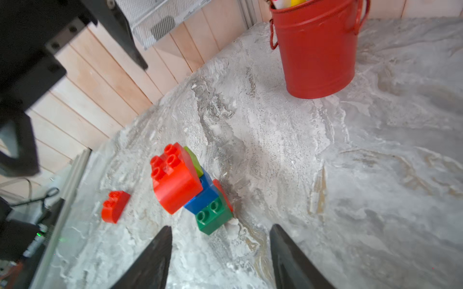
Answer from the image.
To start with the rightmost of the two items in the image, which should the arm pick up, the lego located at (114, 204) or the green brick located at (216, 214)?
The green brick.
If I want to set a napkin beside the lego located at (114, 204) on the side facing the green brick located at (216, 214), which side of the lego located at (114, 204) is that in the image, right or left?
Right.
Rebuilding this photo as paper cutout layers, should the lego located at (114, 204) be placed in front of the green brick located at (216, 214)?
No.
